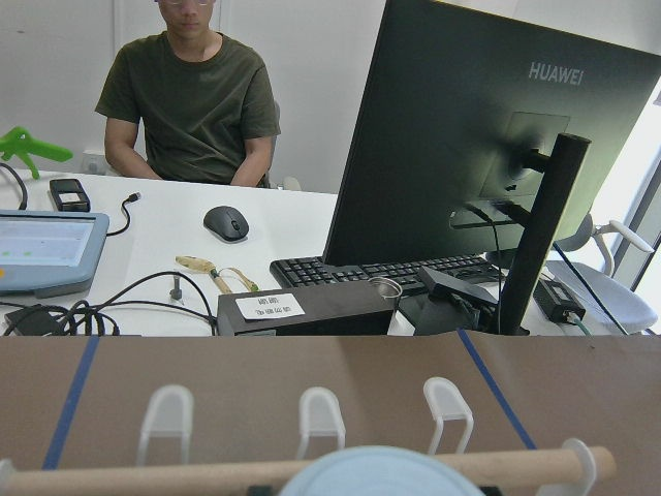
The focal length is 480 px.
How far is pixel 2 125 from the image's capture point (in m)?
2.033

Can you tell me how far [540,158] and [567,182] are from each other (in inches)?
2.03

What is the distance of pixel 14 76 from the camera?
6.431 feet

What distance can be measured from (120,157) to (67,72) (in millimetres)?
940

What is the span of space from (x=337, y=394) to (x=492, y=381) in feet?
0.568

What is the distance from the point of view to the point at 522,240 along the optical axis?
64.9 centimetres

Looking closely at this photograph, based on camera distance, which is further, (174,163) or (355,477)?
(174,163)

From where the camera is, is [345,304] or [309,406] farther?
[345,304]

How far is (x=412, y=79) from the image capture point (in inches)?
19.96

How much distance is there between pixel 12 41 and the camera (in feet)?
6.230

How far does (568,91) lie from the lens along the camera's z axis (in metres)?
0.622

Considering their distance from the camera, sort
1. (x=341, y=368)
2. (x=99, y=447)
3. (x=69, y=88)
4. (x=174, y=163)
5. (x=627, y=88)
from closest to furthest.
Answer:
1. (x=99, y=447)
2. (x=341, y=368)
3. (x=627, y=88)
4. (x=174, y=163)
5. (x=69, y=88)

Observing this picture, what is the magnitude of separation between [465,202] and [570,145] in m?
0.142

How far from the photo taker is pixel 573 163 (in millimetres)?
582

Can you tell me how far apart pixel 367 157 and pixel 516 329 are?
34.5 cm

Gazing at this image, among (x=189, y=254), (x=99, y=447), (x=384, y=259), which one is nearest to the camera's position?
(x=99, y=447)

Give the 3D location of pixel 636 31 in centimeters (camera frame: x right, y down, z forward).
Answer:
(116.0, -81.7, 180.5)

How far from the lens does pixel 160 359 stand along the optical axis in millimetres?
454

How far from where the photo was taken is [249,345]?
492mm

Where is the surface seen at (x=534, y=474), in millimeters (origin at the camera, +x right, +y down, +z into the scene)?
(82, 92, 192)

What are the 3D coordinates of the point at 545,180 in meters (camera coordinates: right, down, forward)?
(0.272, -0.084, 0.608)

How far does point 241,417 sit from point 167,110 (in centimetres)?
117.8
